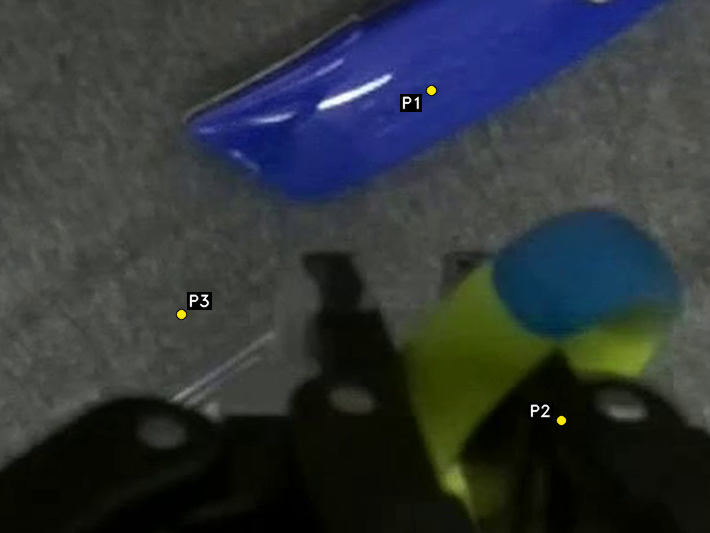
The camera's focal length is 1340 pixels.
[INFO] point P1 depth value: 261 millimetres
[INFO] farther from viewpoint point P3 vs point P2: point P3
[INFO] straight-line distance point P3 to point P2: 154 millimetres
